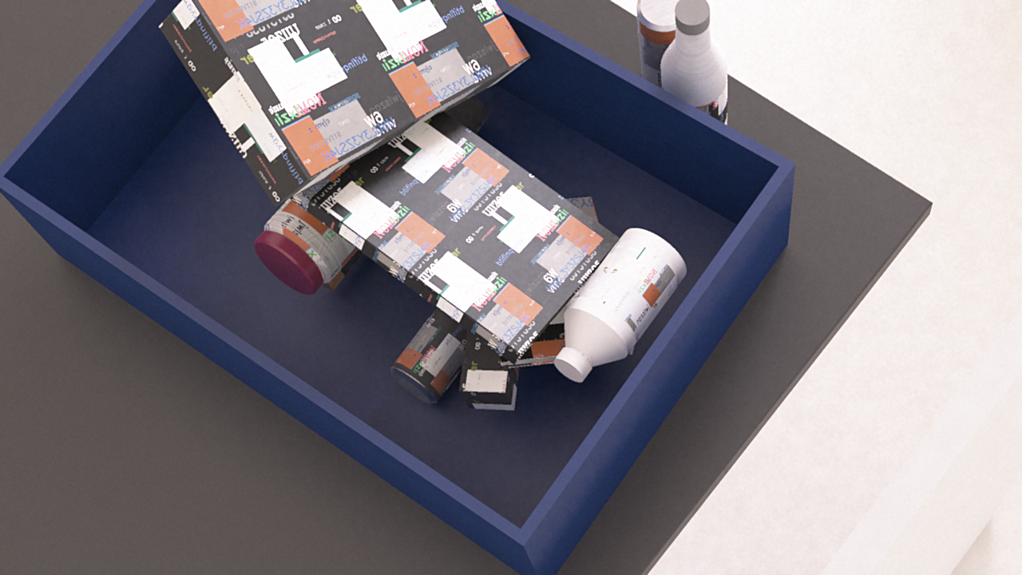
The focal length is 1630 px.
The camera is separated from the bottle near x=619, y=302 by 1.38 m.
Measured from the camera, the closer of the spot at x=905, y=269 and the book near x=464, y=230 is the book near x=464, y=230.
The spot at x=255, y=338 lies at roughly 1.57 m from the camera.
The scene depth at the spot at x=879, y=244 is 1.54 m.
The Euclidean distance from the spot at x=884, y=68 to the book near x=464, y=230 measures 1.25 m.
Out of the spot at x=478, y=222 and the spot at x=884, y=68, closest to the camera is the spot at x=478, y=222.
